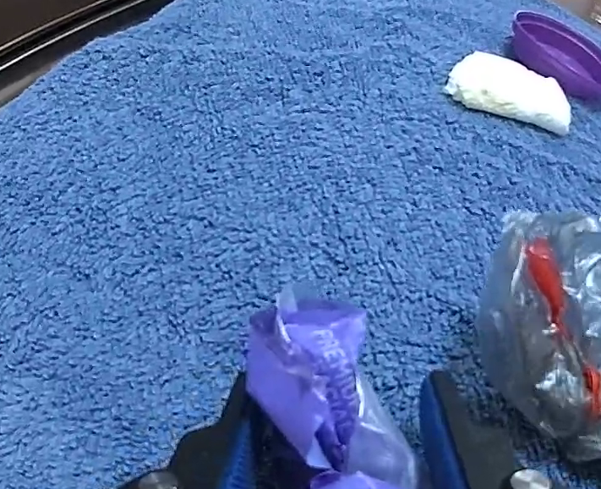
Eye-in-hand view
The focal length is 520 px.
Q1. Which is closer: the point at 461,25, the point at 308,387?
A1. The point at 308,387.

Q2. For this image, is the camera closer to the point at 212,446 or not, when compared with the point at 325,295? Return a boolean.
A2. True

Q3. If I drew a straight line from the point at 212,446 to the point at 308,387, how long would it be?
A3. 2.2 centimetres.

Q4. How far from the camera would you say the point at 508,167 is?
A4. 22.1 centimetres.

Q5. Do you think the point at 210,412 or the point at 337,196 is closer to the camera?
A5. The point at 210,412.

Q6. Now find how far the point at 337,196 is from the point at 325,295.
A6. 4.5 centimetres.

